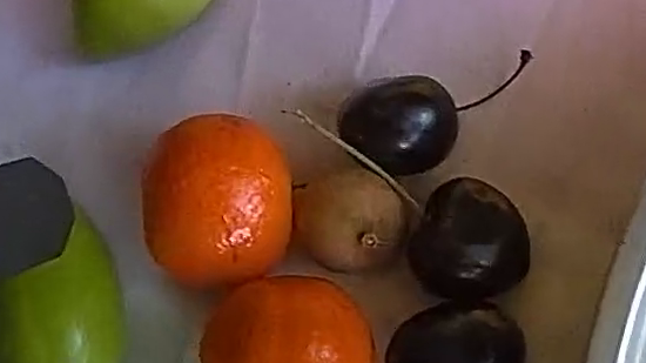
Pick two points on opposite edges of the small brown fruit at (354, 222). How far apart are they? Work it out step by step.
Real size ≈ 2.7 cm
Opposite edges: (295, 194), (402, 245)
Size in pixels = √((402 − 295)² + (245 − 194)²) = 119 px
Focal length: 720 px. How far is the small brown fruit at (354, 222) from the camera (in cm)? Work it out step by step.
Distance from the camera = focal length × real size ÷ size in pixels = 720 × 2.7 ÷ 119 = 16.3 cm
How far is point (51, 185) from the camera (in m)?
0.127
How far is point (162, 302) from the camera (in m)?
0.179
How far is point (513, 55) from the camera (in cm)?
18.3
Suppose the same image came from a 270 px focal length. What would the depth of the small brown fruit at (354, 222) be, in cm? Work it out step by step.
Distance from the camera = focal length × real size ÷ size in pixels = 270 × 2.7 ÷ 119 = 6.1 cm
